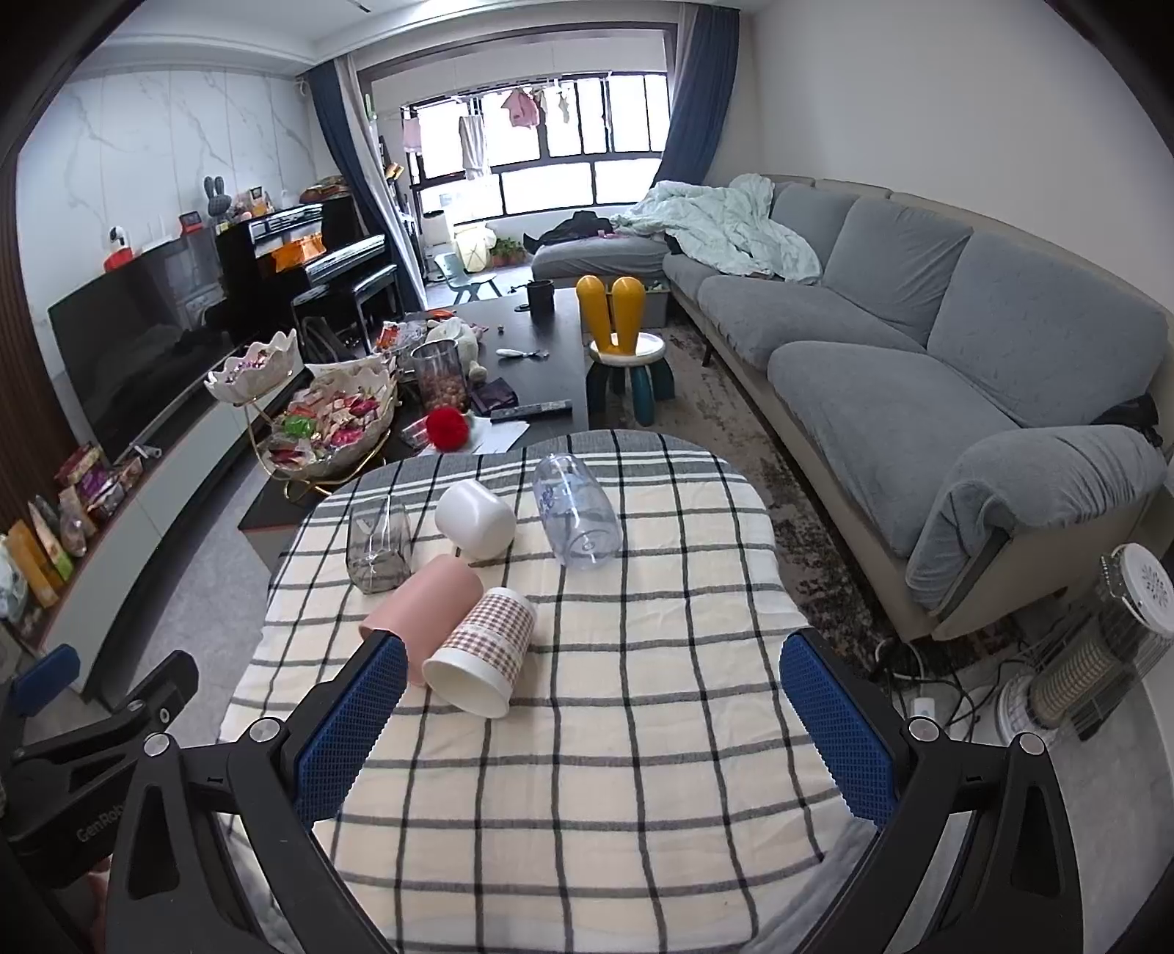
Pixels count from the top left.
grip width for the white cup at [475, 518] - 8.6 centimetres
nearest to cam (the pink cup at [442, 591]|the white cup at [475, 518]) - the pink cup
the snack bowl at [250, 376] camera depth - 55.4 centimetres
